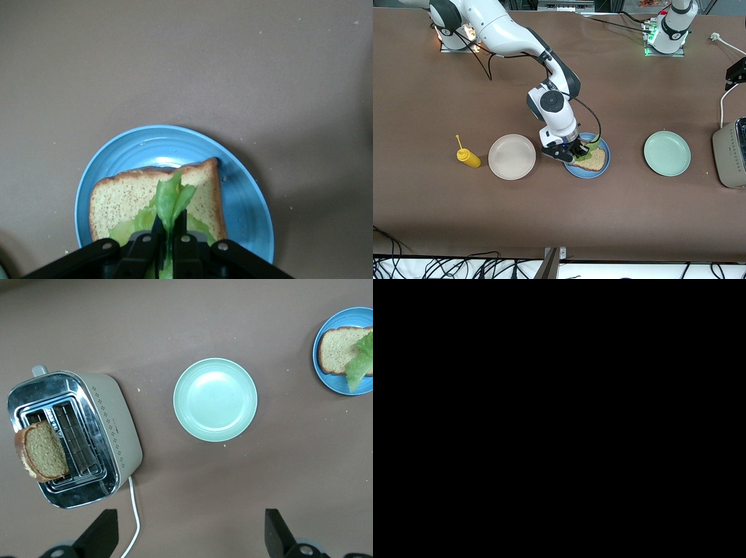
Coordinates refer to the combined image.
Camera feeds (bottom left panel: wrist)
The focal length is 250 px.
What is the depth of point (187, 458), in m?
0.637
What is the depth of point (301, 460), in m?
0.633
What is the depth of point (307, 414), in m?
0.616
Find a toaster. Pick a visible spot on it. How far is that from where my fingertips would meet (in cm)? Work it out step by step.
Where the fingertips would meet: pixel (192, 514), depth ~ 16.4 cm
Toaster: pixel (119, 437), depth ~ 50.5 cm
Ahead = object depth - fingertip depth = 50.5 - 16.4 = 34.1 cm
Right of the fingertips ~ -17.0 cm
Down from the fingertips ~ -2.8 cm
Straight-line distance = sqrt(ahead**2 + right**2 + down**2) = sqrt(34.1**2 + (-17.0)**2 + (-2.8)**2) = 38.2 cm
